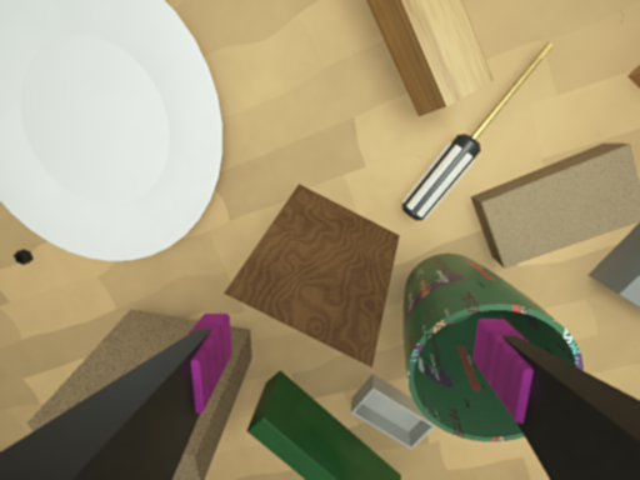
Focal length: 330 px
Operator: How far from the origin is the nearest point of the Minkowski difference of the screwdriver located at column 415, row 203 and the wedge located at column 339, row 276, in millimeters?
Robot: 20
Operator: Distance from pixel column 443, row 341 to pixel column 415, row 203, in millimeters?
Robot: 116
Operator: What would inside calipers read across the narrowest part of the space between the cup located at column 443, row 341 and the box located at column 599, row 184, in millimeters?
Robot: 8
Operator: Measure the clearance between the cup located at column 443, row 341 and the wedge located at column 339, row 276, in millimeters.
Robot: 16
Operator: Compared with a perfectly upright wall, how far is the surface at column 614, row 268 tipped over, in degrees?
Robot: 0
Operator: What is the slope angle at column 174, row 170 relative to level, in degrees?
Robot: 19
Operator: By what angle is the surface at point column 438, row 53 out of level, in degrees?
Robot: 0
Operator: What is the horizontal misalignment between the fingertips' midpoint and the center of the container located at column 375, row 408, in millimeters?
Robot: 185
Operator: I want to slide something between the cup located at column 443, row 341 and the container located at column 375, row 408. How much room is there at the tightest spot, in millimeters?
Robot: 69
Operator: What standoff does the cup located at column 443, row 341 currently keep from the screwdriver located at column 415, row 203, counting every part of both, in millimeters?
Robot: 33
